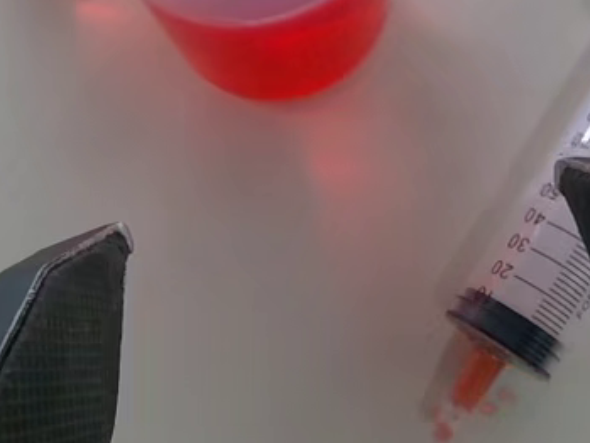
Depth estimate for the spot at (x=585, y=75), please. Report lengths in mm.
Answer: ~230 mm
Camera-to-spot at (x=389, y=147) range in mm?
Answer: ~234 mm
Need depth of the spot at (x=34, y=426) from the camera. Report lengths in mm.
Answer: ~67 mm
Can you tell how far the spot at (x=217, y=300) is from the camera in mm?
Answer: ~231 mm
